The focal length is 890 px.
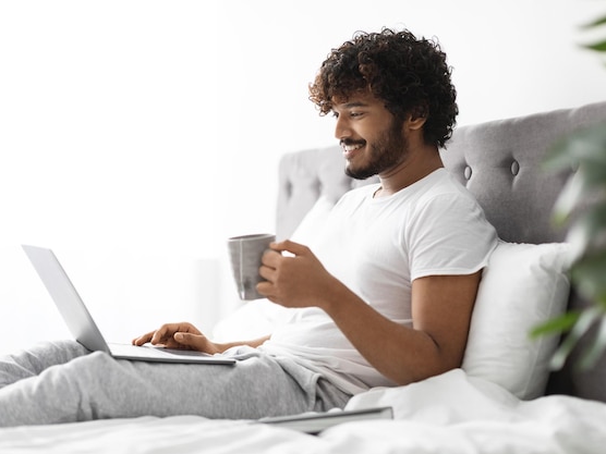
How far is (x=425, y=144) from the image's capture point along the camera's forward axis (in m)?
1.94

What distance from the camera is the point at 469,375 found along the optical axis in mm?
1613

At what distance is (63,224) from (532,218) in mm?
2051

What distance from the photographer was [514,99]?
2.07 meters

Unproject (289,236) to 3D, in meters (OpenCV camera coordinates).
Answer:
(-0.04, 0.03, 2.62)

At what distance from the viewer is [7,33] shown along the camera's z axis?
10.7ft

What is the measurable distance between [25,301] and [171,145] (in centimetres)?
80

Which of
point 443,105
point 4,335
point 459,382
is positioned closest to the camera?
point 459,382

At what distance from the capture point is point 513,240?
5.98 feet

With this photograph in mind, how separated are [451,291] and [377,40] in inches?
25.6

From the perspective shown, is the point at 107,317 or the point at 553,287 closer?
the point at 553,287

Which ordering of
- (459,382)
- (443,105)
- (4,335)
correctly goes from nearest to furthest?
(459,382) < (443,105) < (4,335)

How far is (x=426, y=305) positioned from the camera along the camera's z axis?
162cm

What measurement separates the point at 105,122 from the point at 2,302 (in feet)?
2.54

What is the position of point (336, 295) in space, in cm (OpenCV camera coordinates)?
(6, 12, 157)

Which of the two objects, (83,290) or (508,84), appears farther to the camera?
(83,290)

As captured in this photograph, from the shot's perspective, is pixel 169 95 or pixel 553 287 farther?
pixel 169 95

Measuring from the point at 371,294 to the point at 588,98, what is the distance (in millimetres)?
618

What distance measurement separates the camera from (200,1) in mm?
3367

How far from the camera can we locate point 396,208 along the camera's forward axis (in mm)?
1854

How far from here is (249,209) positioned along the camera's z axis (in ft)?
10.7

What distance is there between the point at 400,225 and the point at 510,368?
0.36 meters

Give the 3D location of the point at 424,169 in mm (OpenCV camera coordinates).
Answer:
(263, -125, 1931)
